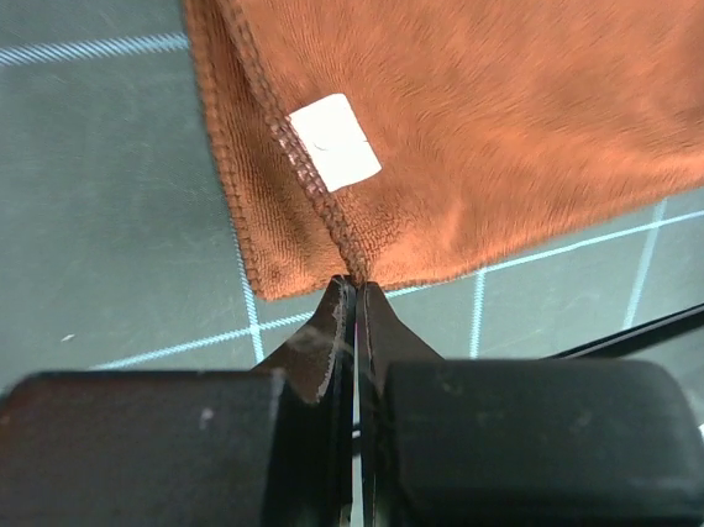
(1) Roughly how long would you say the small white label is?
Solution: Around 2.8cm
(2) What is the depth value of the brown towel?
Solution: Around 18.4cm
